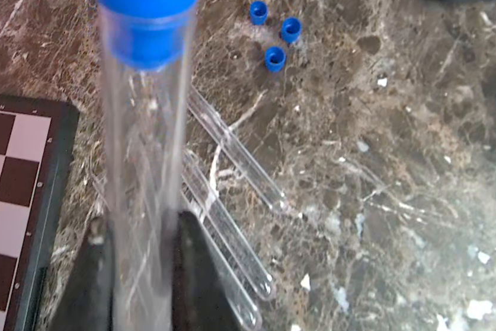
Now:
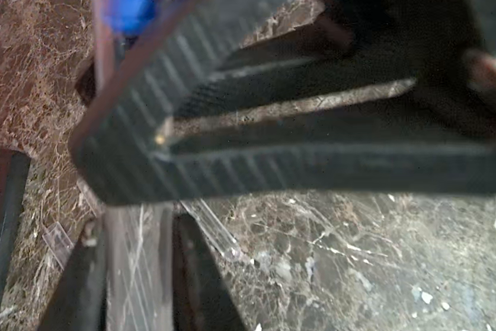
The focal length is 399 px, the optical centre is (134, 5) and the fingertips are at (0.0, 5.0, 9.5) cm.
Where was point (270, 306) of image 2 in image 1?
[318, 258]
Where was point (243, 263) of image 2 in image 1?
[290, 216]
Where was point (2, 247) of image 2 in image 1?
[54, 191]
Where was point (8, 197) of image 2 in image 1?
[60, 146]
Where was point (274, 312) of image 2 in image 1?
[322, 264]
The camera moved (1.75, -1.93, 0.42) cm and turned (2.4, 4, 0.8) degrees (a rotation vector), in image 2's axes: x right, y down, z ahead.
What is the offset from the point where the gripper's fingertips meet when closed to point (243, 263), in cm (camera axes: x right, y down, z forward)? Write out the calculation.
In image 1: (290, 216)
Lens distortion: small, but non-square pixels can throw off triangulation
Depth by eye: about 28.9 cm
Right of the camera: about 7.9 cm
Down from the camera: about 17.5 cm
Offset = (right, down, depth) - fingertips = (7.9, 17.5, 28.9) - (0.0, 5.0, 9.5) = (7.9, 12.5, 19.4) cm
Between the fingers? no
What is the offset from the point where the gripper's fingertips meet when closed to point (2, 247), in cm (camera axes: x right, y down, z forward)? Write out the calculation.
In image 1: (54, 191)
Lens distortion: small, but non-square pixels can throw off triangulation
Depth by eye: about 30.4 cm
Right of the camera: about -10.0 cm
Down from the camera: about 17.2 cm
Offset = (right, down, depth) - fingertips = (-10.0, 17.2, 30.4) - (0.0, 5.0, 9.5) = (-10.0, 12.2, 20.9) cm
Between the fingers? no
